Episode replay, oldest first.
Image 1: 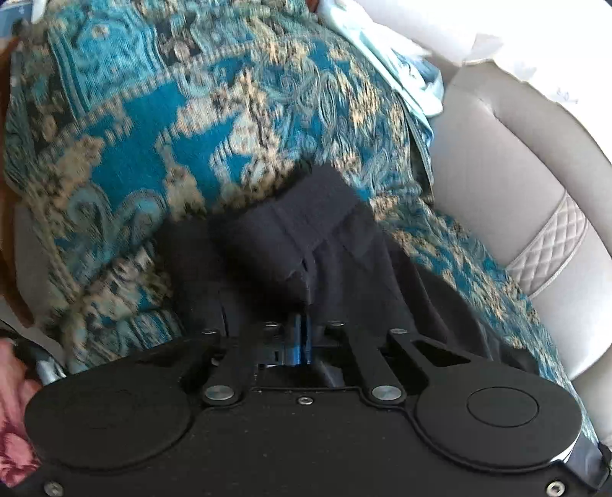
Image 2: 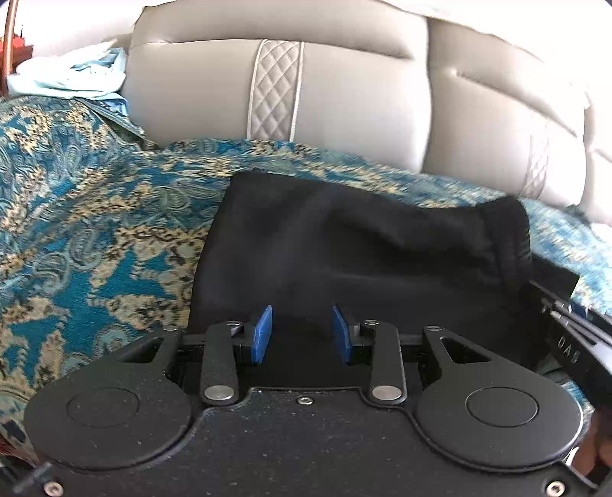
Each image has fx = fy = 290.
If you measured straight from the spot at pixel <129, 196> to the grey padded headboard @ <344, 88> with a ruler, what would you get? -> Approximately 42.6 cm.
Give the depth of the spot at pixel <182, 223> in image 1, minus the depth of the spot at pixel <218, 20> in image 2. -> -28.4 cm.
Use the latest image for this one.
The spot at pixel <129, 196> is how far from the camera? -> Approximately 30.1 cm.
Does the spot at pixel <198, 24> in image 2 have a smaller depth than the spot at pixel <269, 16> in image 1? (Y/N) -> N.
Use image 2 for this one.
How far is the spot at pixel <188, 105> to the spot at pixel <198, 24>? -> Approximately 20.4 cm.
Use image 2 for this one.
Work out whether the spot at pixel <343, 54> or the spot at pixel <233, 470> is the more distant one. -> The spot at pixel <343, 54>.
